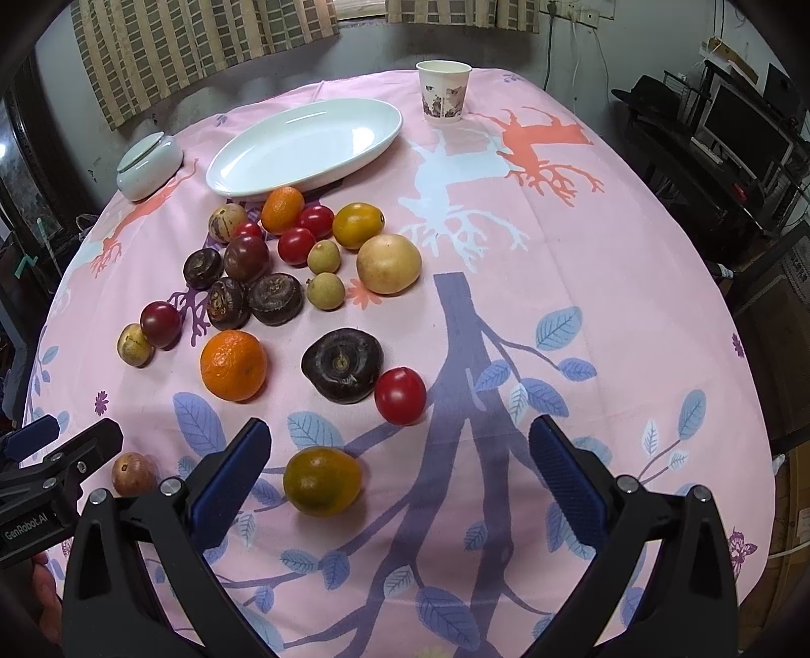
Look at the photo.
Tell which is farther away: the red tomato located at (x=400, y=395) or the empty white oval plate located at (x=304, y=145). the empty white oval plate
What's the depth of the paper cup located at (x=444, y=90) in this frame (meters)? 0.304 m
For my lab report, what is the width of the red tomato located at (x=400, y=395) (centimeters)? 3.0 cm
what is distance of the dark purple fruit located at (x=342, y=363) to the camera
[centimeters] 18.1 cm
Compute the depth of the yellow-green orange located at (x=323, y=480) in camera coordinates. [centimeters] 13.8 cm
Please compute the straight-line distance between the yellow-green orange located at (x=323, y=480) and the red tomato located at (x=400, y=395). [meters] 0.061 m
